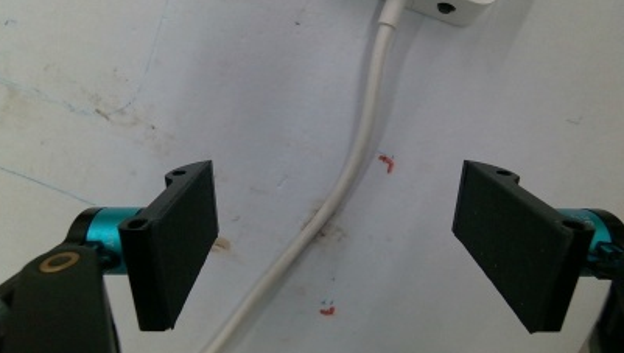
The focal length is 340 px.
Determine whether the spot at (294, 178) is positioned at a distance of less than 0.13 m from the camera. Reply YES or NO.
NO.
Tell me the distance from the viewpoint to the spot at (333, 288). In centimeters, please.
20.4 cm.
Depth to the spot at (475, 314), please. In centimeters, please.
20.0 cm.
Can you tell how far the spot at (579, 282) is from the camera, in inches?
7.6 in.
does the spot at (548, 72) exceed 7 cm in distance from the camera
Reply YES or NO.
YES.
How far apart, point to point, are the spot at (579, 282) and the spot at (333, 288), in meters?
0.140 m.
